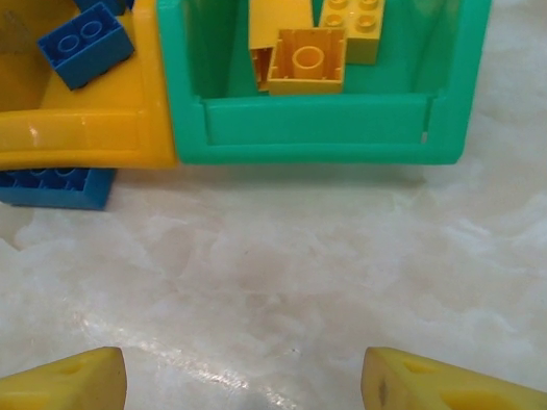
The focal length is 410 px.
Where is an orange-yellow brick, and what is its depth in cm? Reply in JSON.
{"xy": [353, 3], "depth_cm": 21.7}
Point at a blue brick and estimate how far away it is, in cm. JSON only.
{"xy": [92, 43], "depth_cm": 24.5}
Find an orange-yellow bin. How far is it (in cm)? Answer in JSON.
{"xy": [122, 116], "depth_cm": 18.5}
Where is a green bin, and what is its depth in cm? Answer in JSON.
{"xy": [402, 109], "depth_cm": 16.3}
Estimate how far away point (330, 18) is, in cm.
21.3
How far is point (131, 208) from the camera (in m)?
0.22
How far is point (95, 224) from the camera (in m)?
0.22
